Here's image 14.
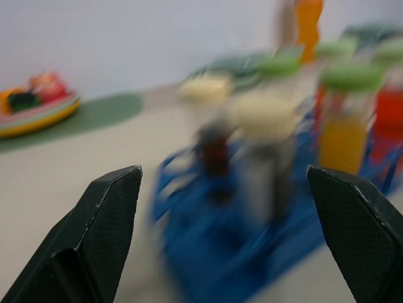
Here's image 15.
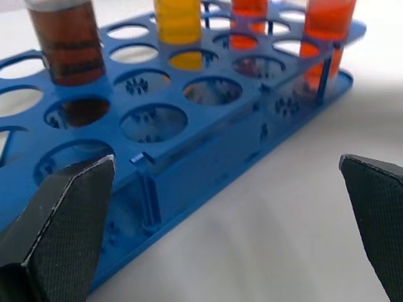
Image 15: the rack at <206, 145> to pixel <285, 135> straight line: 3 in.
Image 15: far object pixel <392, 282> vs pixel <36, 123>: Pixel <36, 123>.
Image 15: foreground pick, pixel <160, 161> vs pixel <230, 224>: Pixel <160, 161>.
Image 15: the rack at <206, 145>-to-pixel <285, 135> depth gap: 2 in.
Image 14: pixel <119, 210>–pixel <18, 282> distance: 1 in.
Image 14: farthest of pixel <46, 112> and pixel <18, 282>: Pixel <46, 112>.
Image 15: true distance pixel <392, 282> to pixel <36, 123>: 5 in.
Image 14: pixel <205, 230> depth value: 6 in.
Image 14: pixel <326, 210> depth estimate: 3 in.
